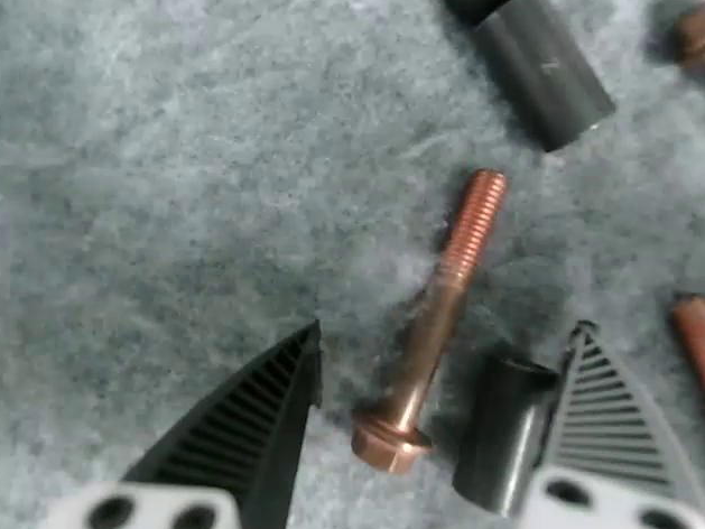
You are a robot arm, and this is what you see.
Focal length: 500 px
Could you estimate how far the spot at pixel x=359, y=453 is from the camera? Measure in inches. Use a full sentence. From where the picture was taken, the spot at pixel x=359, y=453 is about 4.6 in away.
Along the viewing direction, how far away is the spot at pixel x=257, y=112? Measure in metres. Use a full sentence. The spot at pixel x=257, y=112 appears at a camera distance of 0.122 m.
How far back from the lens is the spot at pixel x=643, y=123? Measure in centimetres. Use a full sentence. The spot at pixel x=643, y=123 lies at roughly 12.6 cm from the camera.
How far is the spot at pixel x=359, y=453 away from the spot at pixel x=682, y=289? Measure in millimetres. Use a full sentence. The vector from the spot at pixel x=359, y=453 to the spot at pixel x=682, y=289 has a length of 89 mm.
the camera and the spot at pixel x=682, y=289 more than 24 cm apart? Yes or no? no
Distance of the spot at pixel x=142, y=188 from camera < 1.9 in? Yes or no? no
